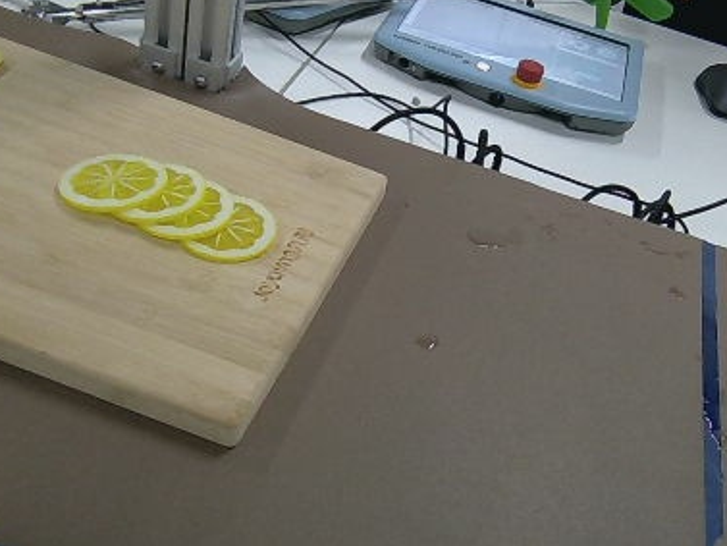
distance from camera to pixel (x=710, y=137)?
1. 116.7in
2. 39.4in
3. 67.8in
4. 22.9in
2
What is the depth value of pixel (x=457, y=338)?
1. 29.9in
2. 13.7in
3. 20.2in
3
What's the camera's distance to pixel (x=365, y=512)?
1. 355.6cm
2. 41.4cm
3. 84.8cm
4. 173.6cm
2
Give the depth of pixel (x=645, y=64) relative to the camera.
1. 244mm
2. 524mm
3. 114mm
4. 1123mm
4
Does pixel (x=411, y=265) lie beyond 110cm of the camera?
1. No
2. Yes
1
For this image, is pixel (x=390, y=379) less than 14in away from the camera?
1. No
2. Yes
1
